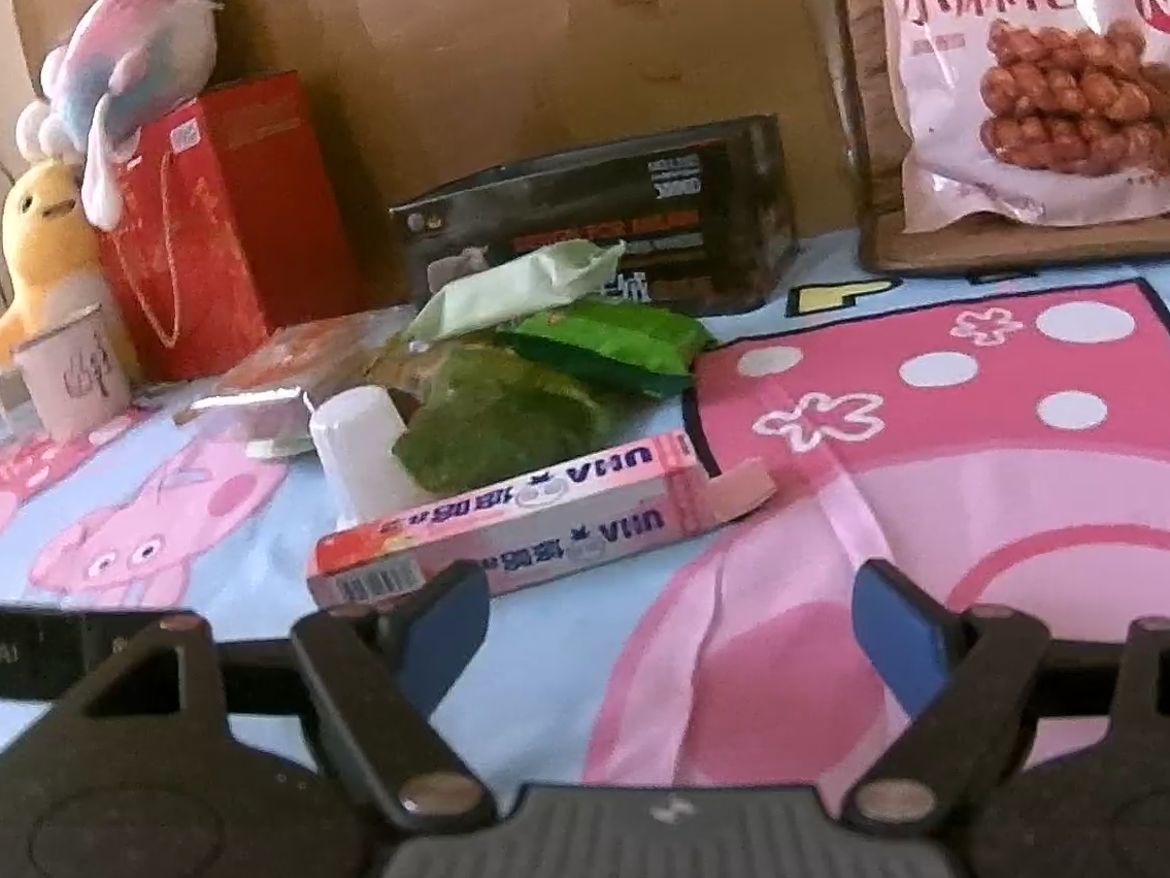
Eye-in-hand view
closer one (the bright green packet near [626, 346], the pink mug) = The bright green packet
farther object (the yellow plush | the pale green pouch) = The yellow plush
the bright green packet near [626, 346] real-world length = 6.5 centimetres
